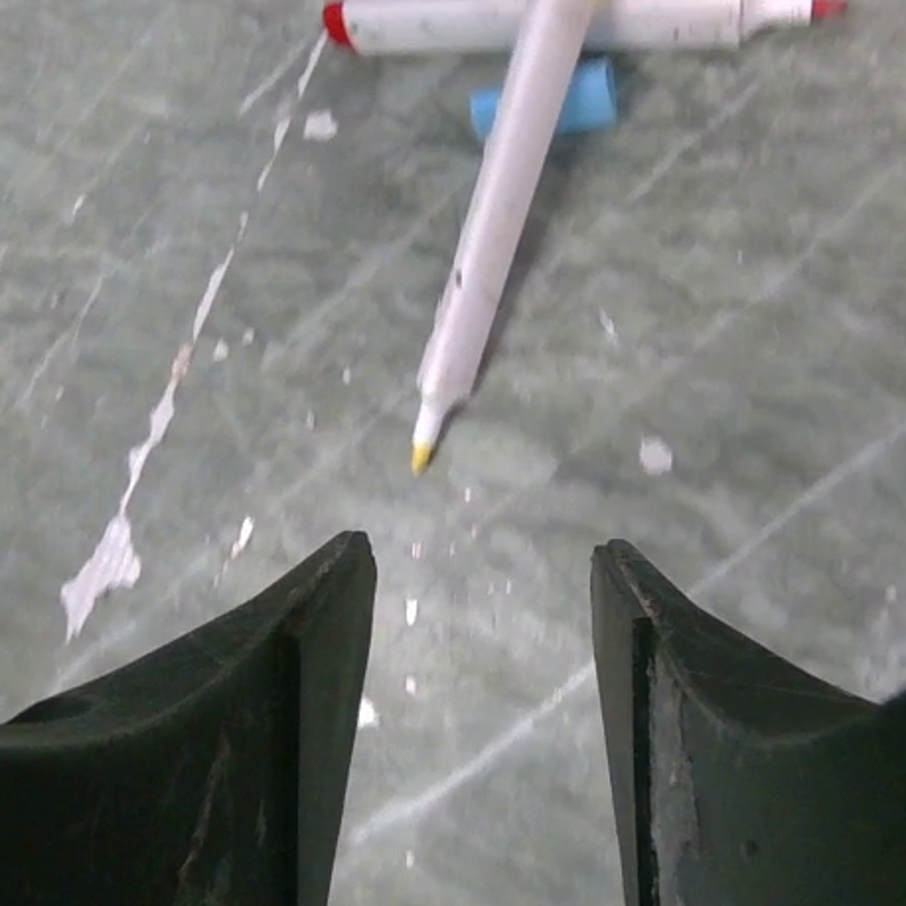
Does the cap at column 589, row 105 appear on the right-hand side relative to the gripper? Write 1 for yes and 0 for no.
1

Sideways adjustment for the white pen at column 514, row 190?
Right: 5mm.

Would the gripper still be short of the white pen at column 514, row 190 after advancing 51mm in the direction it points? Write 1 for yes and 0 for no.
1

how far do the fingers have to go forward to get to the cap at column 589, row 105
90mm.

